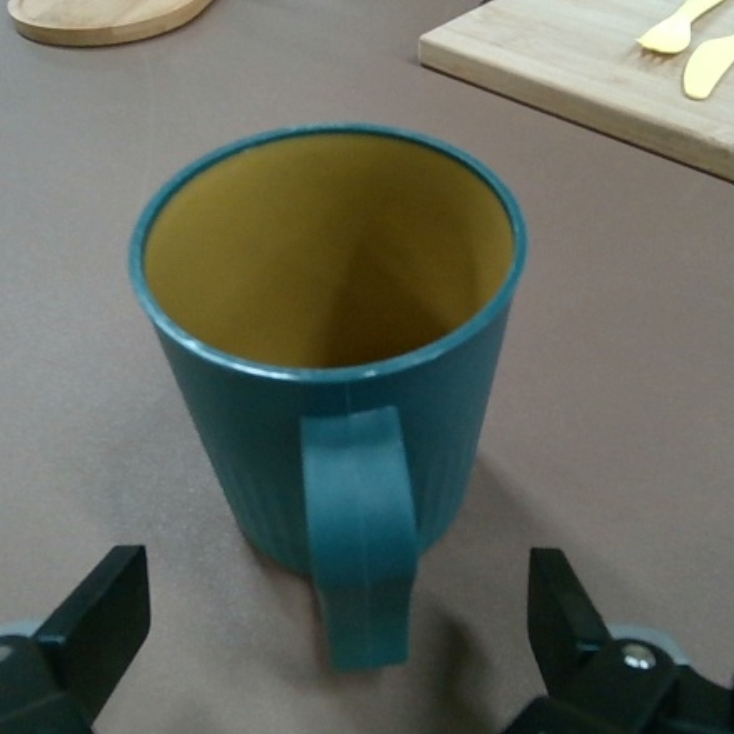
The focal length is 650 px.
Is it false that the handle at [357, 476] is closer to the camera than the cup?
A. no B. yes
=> A. no
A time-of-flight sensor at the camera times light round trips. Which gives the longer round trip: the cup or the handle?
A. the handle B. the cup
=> B. the cup
